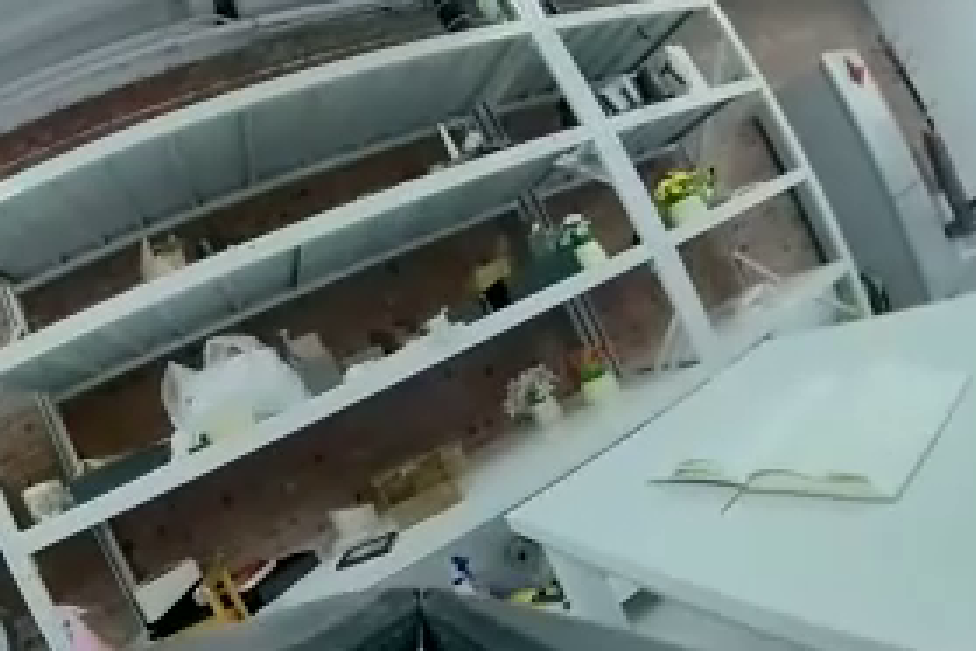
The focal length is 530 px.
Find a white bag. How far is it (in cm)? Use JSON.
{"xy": [246, 379], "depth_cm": 125.2}
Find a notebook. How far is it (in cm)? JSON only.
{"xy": [851, 435], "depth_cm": 41.3}
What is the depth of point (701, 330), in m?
1.559
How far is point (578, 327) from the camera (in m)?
2.122
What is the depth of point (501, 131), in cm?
215.9
